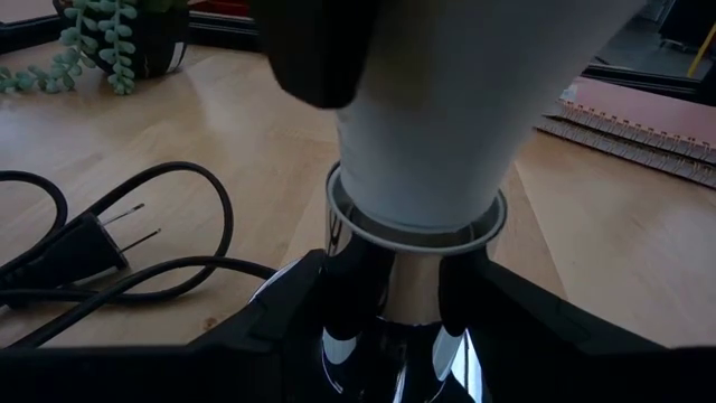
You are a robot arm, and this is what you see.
[INFO] the two-prong plug seen at (78,246) distance from lens: 14.2 centimetres
[INFO] the spot at (686,105) camera distance: 31.5 centimetres
[INFO] viewer distance to the spot at (310,282): 8.2 centimetres
[INFO] distance from camera to the spot at (385,293): 8.4 centimetres
